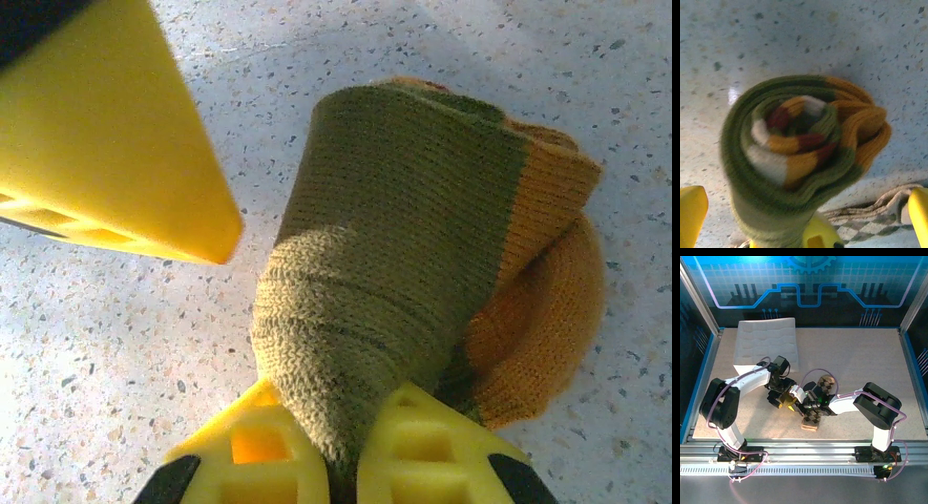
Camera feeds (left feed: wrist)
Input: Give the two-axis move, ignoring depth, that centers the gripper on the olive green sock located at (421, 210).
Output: right: 1.6 centimeters / up: 4.3 centimeters
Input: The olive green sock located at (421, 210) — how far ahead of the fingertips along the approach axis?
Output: about 1.2 centimeters
